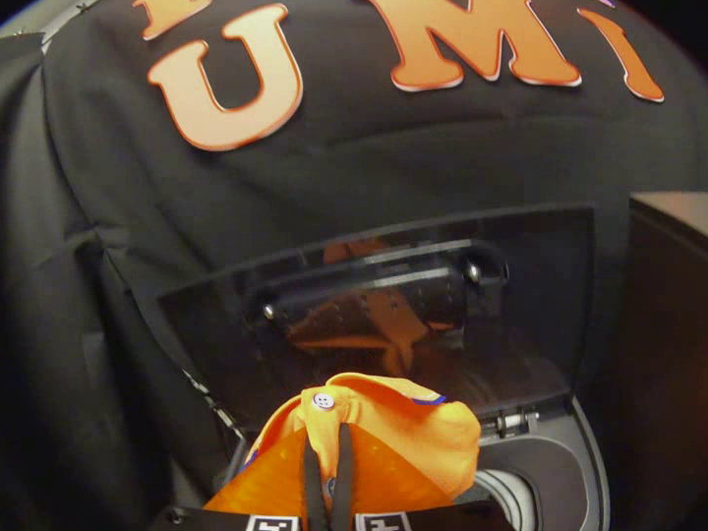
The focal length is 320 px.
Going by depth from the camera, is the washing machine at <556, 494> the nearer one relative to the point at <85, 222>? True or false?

True.

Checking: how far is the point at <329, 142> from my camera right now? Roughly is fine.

Around 54cm.

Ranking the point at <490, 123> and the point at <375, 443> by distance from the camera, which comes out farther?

The point at <490, 123> is deeper.

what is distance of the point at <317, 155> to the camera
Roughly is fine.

Estimated at 56cm.

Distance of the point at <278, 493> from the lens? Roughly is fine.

I'd say 7cm.

